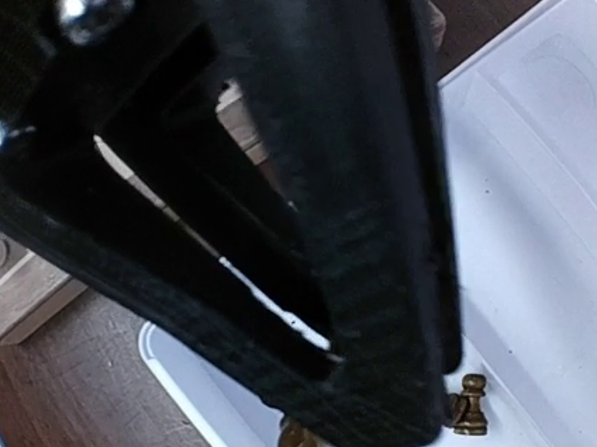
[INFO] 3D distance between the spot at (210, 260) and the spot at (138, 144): 3.0 cm
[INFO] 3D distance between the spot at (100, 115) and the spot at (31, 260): 19.5 cm
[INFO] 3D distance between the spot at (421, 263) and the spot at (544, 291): 18.6 cm
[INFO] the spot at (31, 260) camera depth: 21.6 cm
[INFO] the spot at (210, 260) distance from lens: 6.1 cm
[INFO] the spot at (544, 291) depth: 20.0 cm
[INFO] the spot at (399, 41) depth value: 4.4 cm
